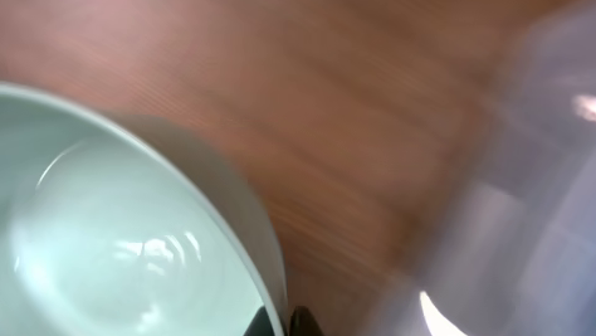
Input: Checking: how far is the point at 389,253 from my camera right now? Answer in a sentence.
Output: The point at 389,253 appears at a camera distance of 28.6 centimeters.
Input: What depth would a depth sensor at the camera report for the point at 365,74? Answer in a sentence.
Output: The distance between the lens and the point at 365,74 is 27.2 centimeters.
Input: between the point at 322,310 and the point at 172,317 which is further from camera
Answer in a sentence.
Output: Of the point at 322,310 and the point at 172,317, the more distant from the viewpoint is the point at 322,310.
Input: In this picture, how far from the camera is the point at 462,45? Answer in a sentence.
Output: Seen from the camera, the point at 462,45 lies at a depth of 27.7 centimeters.
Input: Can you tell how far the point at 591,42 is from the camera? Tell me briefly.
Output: The depth of the point at 591,42 is 28.5 centimeters.
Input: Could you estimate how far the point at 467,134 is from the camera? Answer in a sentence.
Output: Measured from the camera, the point at 467,134 is 28.3 centimeters away.
